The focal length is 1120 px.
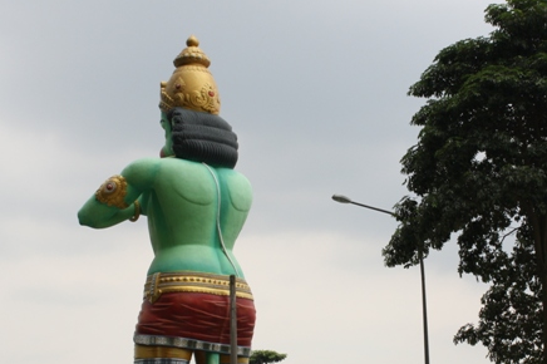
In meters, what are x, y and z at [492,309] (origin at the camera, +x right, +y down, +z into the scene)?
(4.97, 2.89, 25.20)

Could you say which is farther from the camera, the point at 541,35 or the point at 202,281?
the point at 541,35

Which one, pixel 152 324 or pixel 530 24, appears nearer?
pixel 152 324

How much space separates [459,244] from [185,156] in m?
7.29

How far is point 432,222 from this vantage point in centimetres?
2326

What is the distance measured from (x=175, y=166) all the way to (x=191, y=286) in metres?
2.24

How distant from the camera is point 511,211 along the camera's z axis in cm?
2394

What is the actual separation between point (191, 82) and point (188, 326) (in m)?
4.71

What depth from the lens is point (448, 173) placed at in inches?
916

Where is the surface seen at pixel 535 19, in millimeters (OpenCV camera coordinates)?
(5545, -3448, 23752)

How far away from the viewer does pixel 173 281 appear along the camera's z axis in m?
19.7

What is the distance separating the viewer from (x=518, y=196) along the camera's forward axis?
21.9 meters

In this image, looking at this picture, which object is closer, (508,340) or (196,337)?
(196,337)

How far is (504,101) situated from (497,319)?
5.37m

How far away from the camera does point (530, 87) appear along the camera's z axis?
73.9 feet

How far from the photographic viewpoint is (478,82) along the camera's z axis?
75.2 feet

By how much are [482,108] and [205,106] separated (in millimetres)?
5908

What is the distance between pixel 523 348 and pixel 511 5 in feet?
24.9

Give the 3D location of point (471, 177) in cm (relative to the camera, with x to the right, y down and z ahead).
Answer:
(395, -9, 2233)

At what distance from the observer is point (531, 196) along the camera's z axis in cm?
2186

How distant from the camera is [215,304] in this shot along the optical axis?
19855 millimetres
